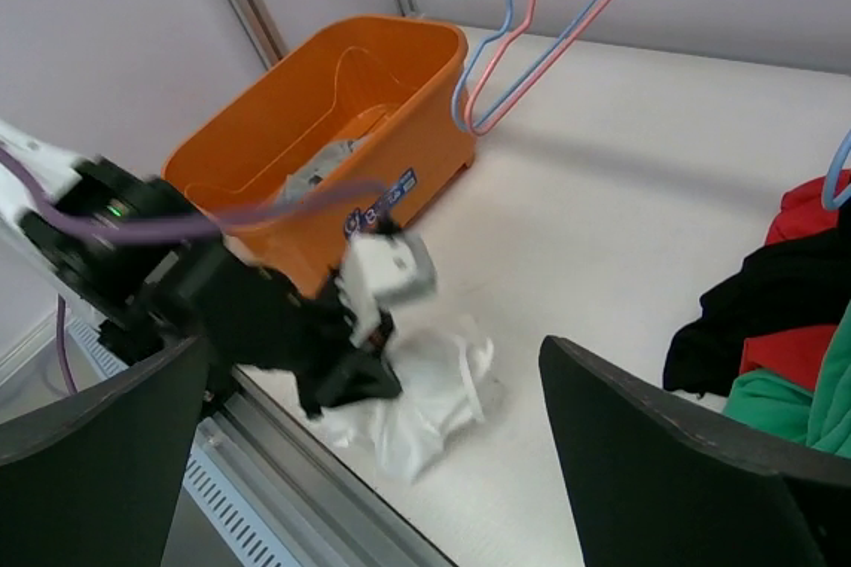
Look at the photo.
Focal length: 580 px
After exchanging the two side halves of this picture, would the left half contain the part of the black garment near [793, 283]?
yes
Should a planner that only sees the right half of the picture be able to grasp the black garment near [793, 283]?
yes
